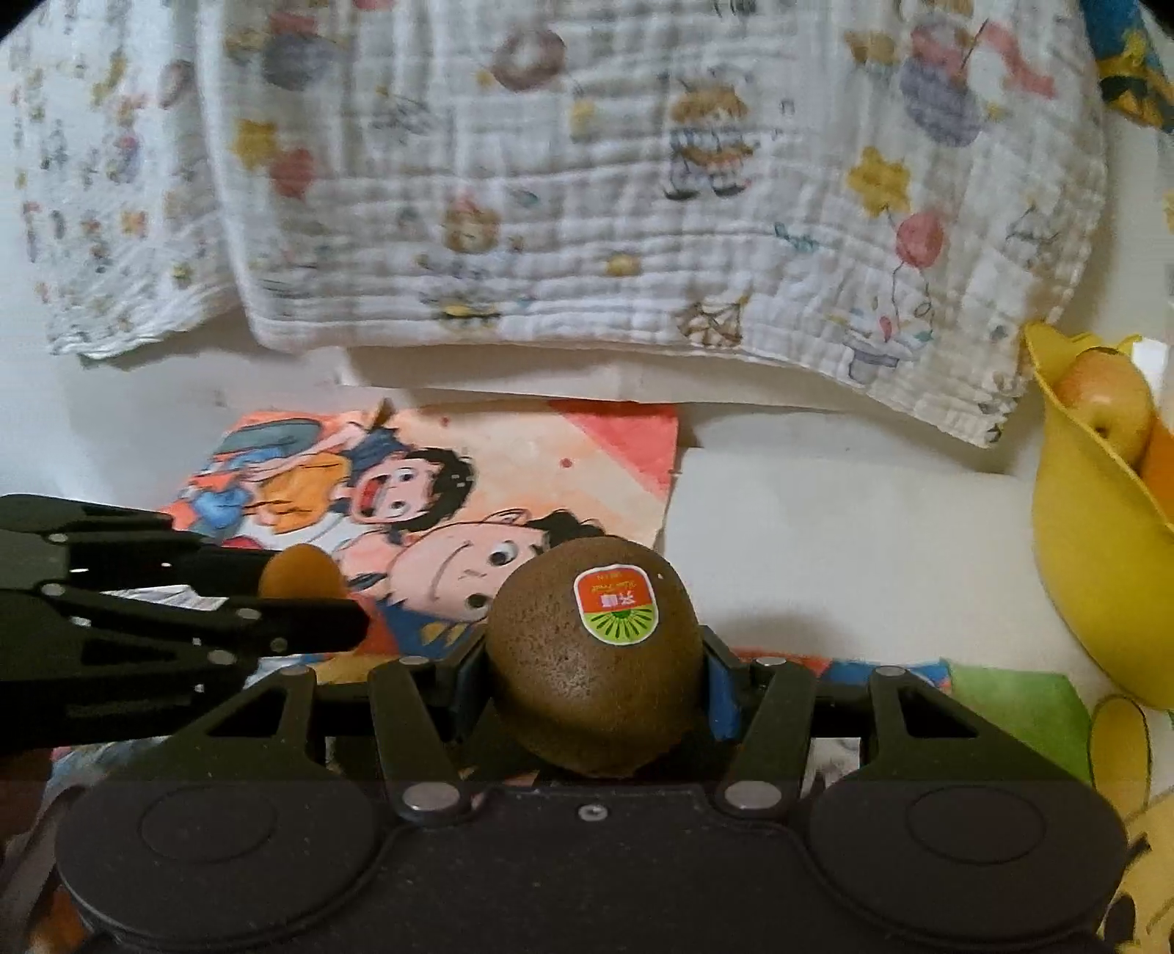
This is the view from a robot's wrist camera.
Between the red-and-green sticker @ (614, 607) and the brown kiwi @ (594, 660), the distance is 12 millimetres.
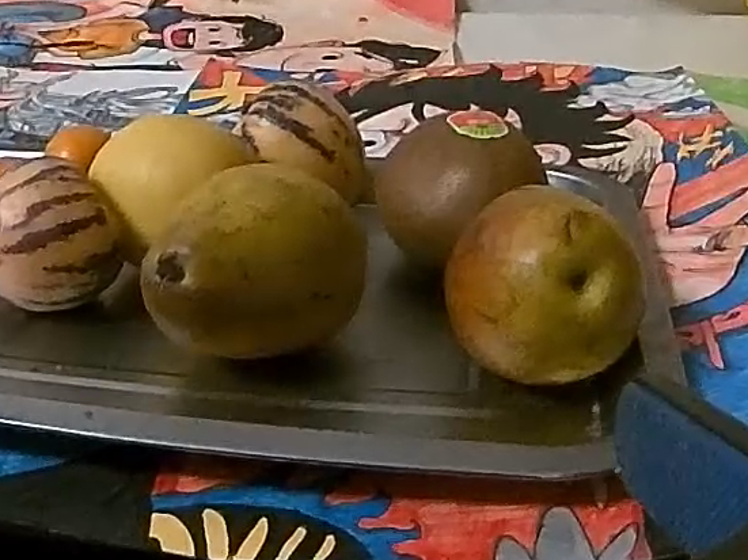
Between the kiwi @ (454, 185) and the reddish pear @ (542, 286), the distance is 81 millimetres.
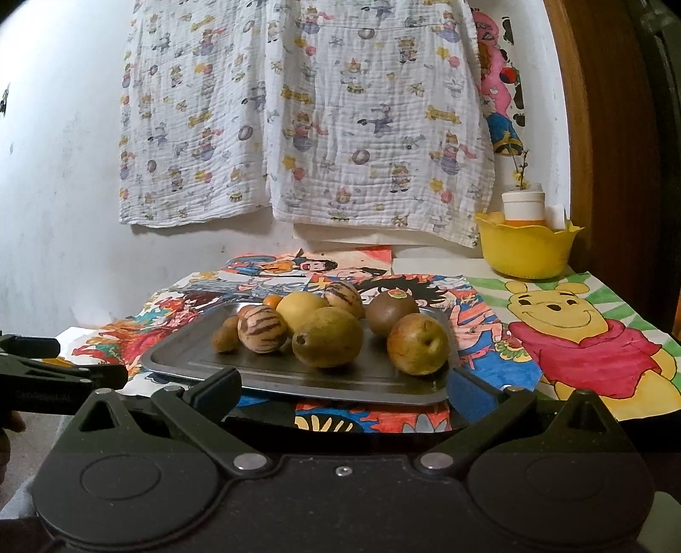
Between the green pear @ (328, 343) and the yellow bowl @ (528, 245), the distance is 377 millimetres.
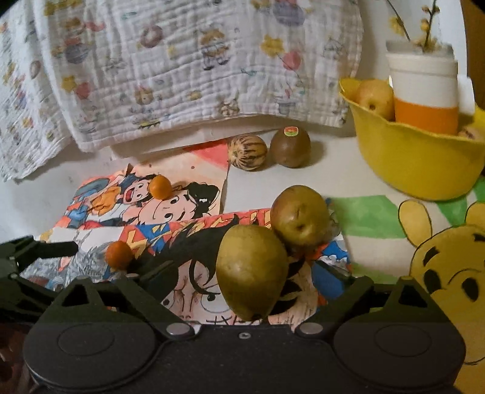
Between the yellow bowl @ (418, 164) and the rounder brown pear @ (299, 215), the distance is 126 millimetres.
